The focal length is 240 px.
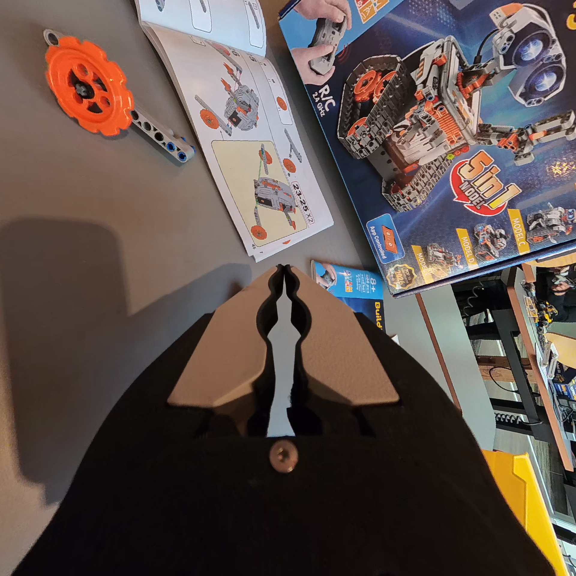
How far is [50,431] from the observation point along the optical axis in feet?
0.368

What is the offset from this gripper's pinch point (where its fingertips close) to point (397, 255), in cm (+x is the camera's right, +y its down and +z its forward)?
(12.7, -2.4, 12.2)

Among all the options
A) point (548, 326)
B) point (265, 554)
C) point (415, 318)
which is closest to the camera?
point (265, 554)

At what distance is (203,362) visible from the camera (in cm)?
7.5

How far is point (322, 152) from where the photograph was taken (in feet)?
0.958

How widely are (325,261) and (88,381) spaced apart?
21.3cm

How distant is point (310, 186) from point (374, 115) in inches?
3.48

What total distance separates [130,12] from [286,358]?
0.279m

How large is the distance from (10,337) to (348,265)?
0.271 meters

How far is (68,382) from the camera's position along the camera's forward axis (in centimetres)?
11.9

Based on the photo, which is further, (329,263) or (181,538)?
(329,263)

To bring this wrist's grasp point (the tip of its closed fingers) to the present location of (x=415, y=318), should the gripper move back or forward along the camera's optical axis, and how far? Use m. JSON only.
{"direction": "forward", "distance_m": 0.226}

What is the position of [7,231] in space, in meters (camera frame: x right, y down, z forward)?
(-0.132, -0.027, 0.114)

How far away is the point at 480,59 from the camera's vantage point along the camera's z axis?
203mm

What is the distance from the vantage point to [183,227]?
16.9 cm

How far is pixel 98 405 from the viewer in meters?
0.124

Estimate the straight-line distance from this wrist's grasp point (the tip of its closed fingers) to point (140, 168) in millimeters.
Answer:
114

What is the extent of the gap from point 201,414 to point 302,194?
23.5 centimetres

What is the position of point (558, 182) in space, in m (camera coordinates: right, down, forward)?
(0.236, -0.093, 0.212)

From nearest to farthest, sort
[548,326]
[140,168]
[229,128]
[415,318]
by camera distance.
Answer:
[140,168]
[229,128]
[415,318]
[548,326]

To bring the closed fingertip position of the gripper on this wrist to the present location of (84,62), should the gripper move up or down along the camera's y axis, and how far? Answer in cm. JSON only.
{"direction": "up", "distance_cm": 10.1}

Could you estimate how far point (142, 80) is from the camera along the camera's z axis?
0.167m

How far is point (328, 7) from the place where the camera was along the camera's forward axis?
8.87 inches

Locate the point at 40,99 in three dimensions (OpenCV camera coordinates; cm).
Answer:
(-13.3, -10.2, 13.0)

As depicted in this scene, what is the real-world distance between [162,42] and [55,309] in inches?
7.55

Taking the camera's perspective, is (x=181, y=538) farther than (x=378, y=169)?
No
